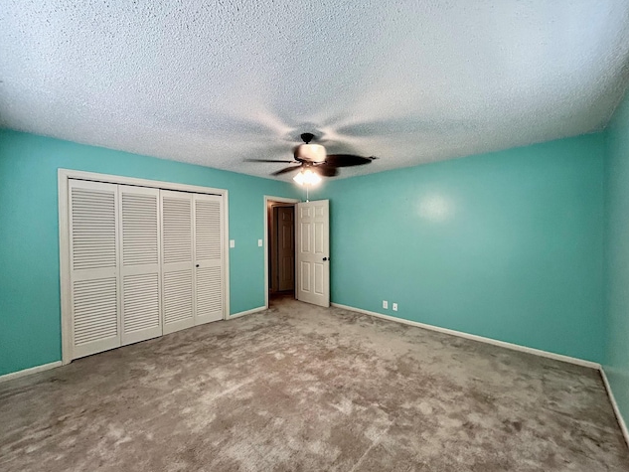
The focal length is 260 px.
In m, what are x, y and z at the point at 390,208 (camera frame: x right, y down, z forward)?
(1.17, -0.43, 4.01)

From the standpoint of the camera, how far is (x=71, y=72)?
1525mm

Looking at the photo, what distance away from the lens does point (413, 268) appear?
3770 millimetres

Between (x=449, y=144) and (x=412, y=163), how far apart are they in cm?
78

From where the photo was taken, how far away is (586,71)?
152cm

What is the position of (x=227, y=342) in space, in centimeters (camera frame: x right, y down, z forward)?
(-107, 130, 315)

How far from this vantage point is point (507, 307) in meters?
3.01

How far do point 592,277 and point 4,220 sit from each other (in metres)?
5.56

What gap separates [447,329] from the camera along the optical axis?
3.47 meters

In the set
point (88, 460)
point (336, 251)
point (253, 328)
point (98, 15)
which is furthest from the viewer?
point (336, 251)

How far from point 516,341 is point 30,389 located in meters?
4.81

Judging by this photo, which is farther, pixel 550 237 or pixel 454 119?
pixel 550 237

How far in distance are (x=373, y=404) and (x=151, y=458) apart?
59.4 inches

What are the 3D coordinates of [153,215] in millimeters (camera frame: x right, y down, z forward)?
(-2039, -264, 3267)

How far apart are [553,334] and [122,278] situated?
15.8 ft

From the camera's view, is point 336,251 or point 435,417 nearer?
point 435,417

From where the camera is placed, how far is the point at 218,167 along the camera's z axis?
3.75 meters

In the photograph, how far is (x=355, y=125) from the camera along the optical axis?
2.27 meters

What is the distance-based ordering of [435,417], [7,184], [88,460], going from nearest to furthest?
[88,460], [435,417], [7,184]

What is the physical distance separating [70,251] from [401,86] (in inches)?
135

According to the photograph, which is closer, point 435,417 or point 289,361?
point 435,417

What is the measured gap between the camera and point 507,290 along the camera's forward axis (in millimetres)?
3006

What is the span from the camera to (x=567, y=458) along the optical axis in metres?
1.54
